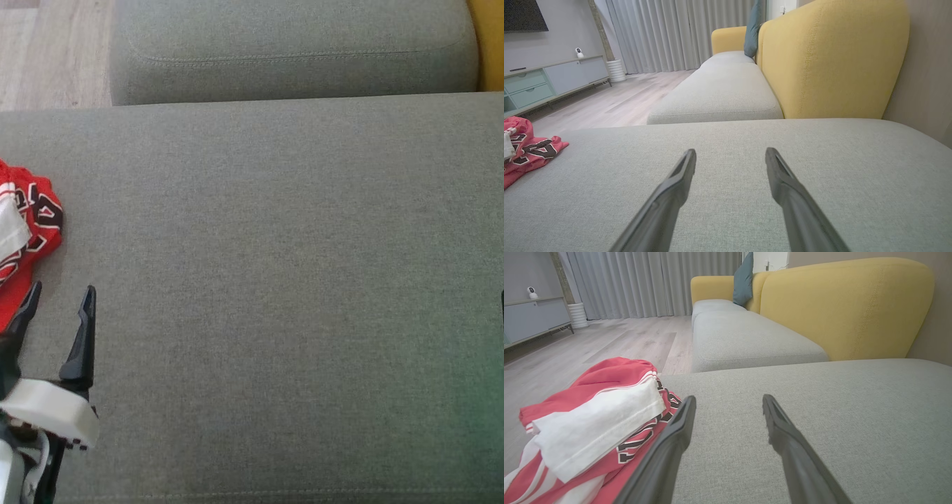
### distance from camera to the low cabinet near x=549, y=80 in cm?
Its depth is about 185 cm.

### quick q: the point at x=555, y=73 farther from cam than the point at x=796, y=84? Yes or no?
Yes

### Which object, the point at x=649, y=240 or the point at x=583, y=50, has more distance to the camera?
My answer is the point at x=583, y=50.

### Tell me the distance from the camera to the point at x=597, y=76. In cm, please.
It's 254 cm away.

### For this image, is the point at x=805, y=153 less than 70 cm away from the camera? Yes or no?
Yes

### If I'm looking through this camera, how far away is the point at x=863, y=80 in cm?
Somewhere near 50 cm.

